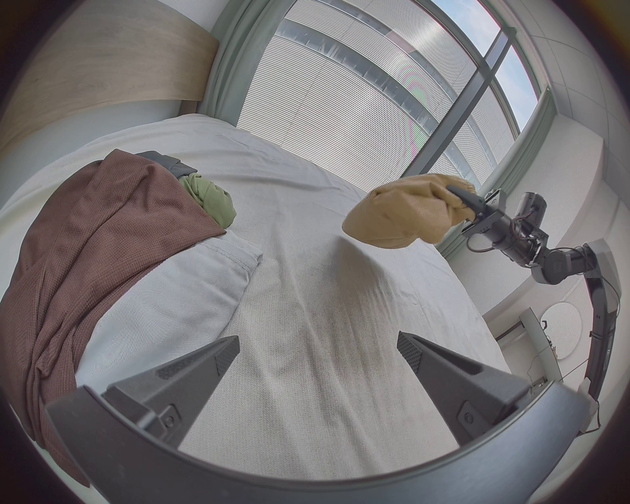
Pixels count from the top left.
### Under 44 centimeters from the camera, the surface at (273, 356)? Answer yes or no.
Yes

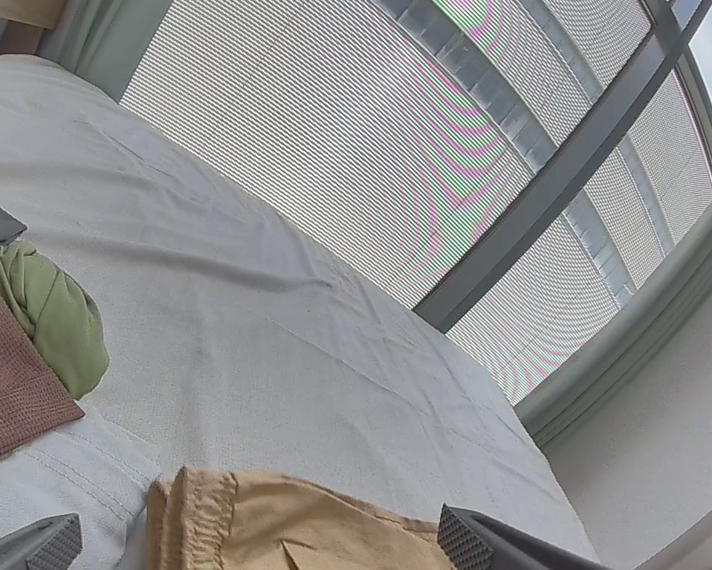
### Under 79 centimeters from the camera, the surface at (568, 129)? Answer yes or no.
No

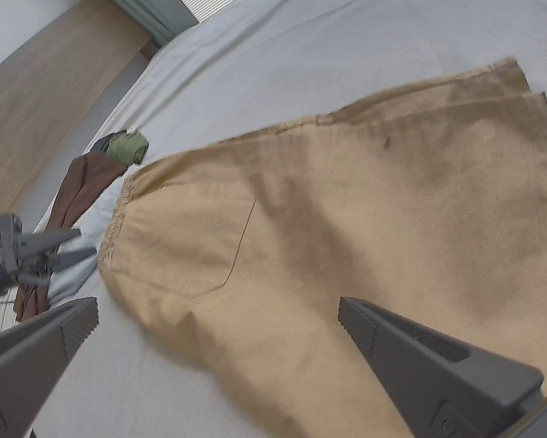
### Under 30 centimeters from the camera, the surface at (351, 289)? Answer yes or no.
Yes

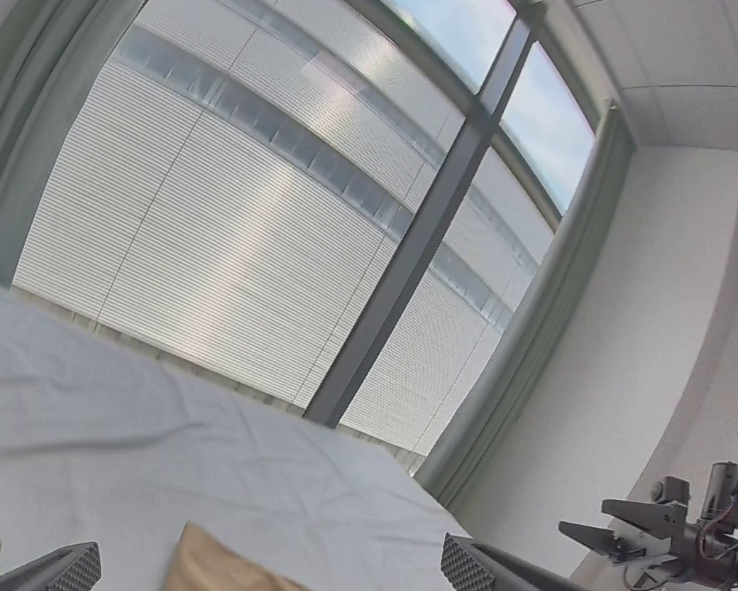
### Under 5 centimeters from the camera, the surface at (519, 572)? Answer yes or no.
No

